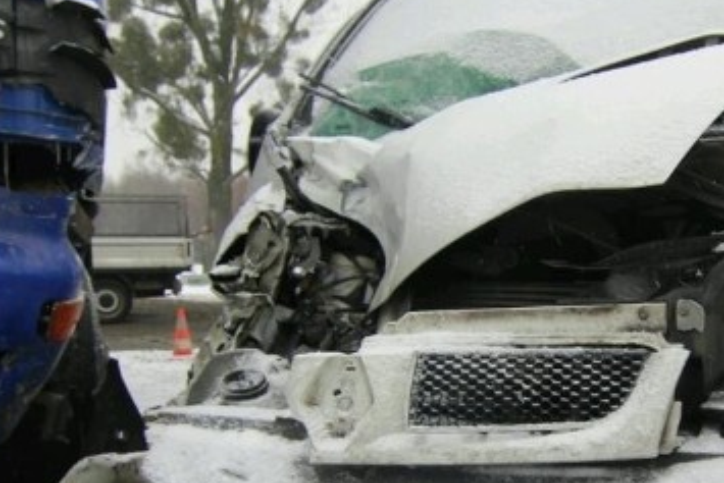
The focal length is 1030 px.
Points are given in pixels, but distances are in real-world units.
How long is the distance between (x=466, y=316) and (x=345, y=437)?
357 mm

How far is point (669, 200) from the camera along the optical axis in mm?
2072

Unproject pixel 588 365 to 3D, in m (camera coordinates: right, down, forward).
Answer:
(0.37, 0.20, 1.64)

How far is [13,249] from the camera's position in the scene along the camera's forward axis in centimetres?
254

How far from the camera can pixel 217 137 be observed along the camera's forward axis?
2178 cm

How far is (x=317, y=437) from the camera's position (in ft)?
5.55

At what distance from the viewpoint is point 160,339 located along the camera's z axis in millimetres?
11501

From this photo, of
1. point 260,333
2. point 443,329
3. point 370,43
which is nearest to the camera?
point 443,329

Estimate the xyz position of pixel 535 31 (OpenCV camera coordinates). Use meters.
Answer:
(0.47, -0.56, 2.78)

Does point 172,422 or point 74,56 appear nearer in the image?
point 172,422

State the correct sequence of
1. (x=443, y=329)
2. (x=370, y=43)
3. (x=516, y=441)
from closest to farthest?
(x=516, y=441) → (x=443, y=329) → (x=370, y=43)

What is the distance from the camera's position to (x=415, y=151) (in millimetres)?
2178

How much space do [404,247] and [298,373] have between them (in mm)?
361

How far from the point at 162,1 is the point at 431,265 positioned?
21.2 metres

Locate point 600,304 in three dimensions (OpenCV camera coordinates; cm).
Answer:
(43, 11, 182)

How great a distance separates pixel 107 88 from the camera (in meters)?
2.90

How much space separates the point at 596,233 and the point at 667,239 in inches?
6.1

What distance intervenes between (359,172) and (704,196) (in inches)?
33.1

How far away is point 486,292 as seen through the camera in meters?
2.14

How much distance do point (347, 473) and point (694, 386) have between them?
0.63 meters

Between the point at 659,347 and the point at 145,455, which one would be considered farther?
the point at 145,455

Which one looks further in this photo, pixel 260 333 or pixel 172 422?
pixel 260 333

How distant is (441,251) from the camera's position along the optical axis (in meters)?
2.04
